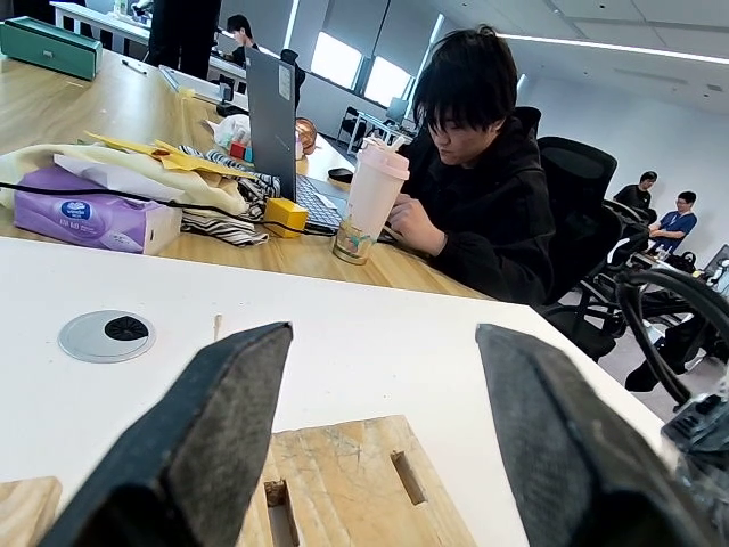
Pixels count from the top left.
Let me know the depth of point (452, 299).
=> 58.7cm
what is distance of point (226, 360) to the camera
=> 6.7cm
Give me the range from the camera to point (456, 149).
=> 76.8cm
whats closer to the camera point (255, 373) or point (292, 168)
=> Point (255, 373)
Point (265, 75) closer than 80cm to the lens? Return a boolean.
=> True
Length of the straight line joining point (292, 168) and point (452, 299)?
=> 35.0cm
